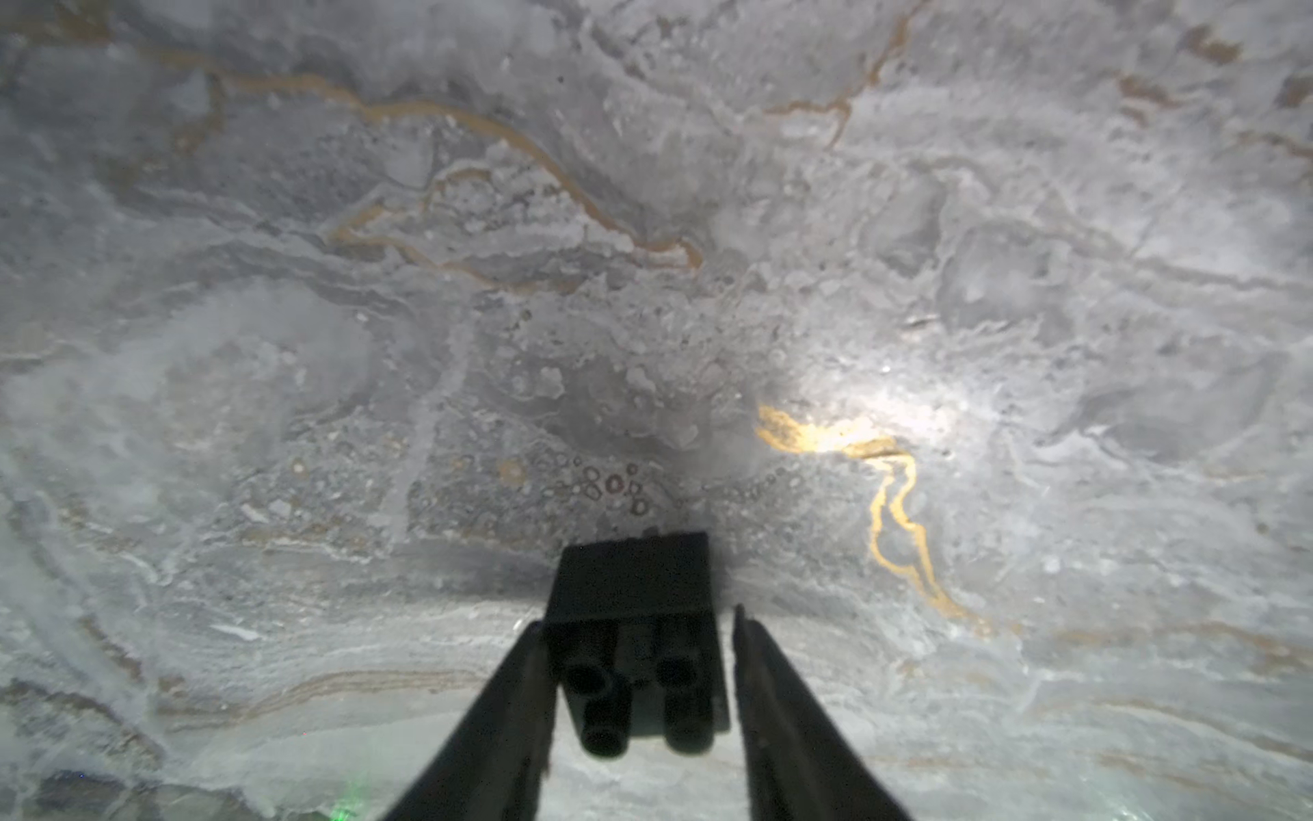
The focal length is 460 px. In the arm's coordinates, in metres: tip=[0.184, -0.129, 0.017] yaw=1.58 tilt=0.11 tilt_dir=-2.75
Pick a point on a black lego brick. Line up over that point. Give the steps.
Black lego brick: pixel (628, 582)
Spot straight below the gripper: (647, 649)
Error right in the image ≈ -0.004 m
Error up in the image ≈ 0.017 m
Image right, in the arm's axes = (cos(yaw), sin(yaw)) = (cos(1.58), sin(1.58)) = (-0.009, 1.000)
Image up, in the arm's axes = (-sin(yaw), cos(yaw)) = (-1.000, -0.009)
Move = error right · image right + error up · image up = -0.004 · (-0.009, 1.000) + 0.017 · (-1.000, -0.009) = (-0.017, -0.004) m
Target = tip + move = (0.184, -0.129) + (-0.017, -0.004) = (0.167, -0.133) m
Distance to move = √((-0.017)² + (-0.004)²) = 0.017 m
Lined up already (within 0.02 m)? 0.017 < 0.02, so yes
